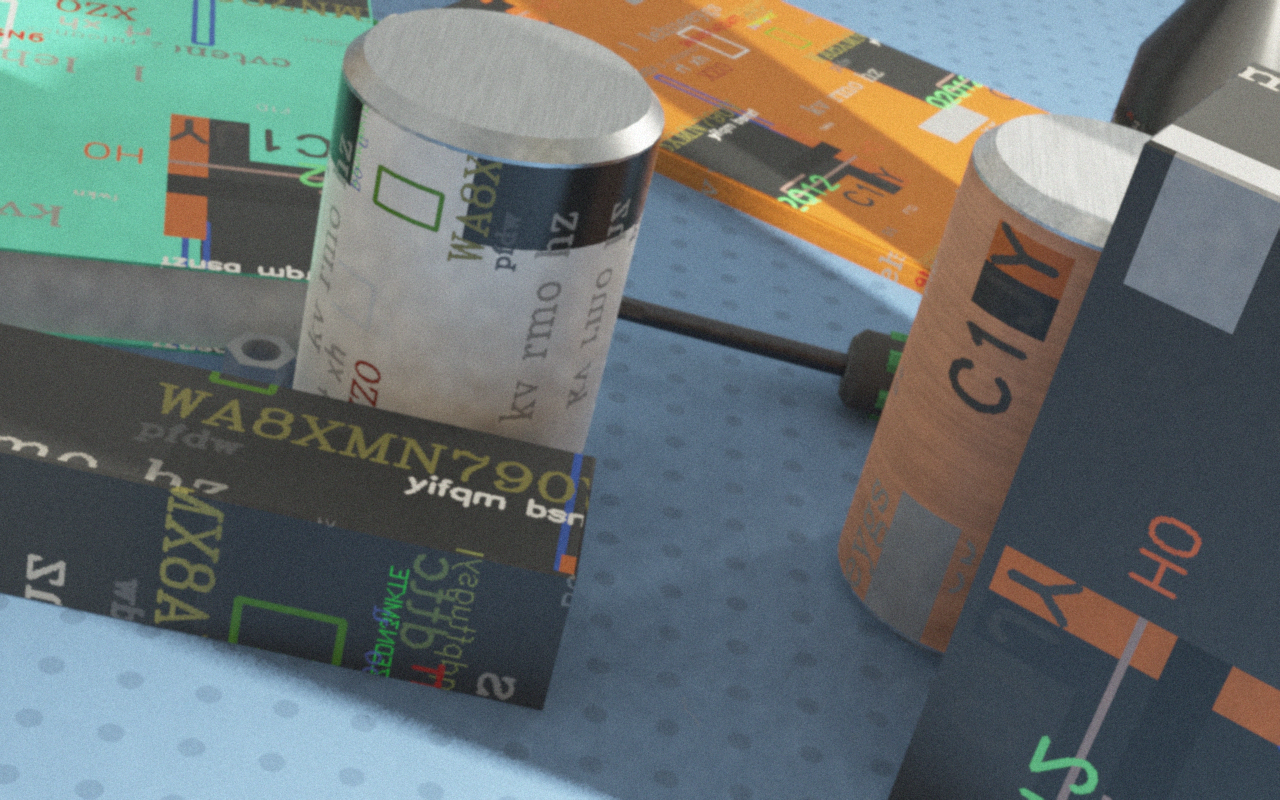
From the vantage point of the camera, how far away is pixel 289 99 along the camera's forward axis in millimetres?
607

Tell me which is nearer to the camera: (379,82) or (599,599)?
(379,82)

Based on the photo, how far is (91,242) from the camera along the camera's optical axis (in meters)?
0.513

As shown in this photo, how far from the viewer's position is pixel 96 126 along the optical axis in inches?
22.27

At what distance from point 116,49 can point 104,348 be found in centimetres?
18.8

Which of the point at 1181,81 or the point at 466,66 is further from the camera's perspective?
the point at 1181,81

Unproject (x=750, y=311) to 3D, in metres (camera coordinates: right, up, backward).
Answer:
(0.034, 0.027, -0.614)

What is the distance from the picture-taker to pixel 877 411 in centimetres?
56.8

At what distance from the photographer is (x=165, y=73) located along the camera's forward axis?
1.979 feet

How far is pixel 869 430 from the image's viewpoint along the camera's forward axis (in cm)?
57.1

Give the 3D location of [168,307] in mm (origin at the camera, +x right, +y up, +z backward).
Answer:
(-123, 24, -521)

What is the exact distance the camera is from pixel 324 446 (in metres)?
0.439

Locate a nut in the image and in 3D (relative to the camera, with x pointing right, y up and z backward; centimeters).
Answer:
(260, 359), at (-10.0, 1.1, -52.8)

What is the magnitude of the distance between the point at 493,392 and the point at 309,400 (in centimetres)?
4.2

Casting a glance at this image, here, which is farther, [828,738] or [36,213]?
[36,213]

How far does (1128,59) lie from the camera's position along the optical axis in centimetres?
88.1

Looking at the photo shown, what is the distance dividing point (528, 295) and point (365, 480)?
5.5 centimetres

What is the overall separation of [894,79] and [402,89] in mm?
380
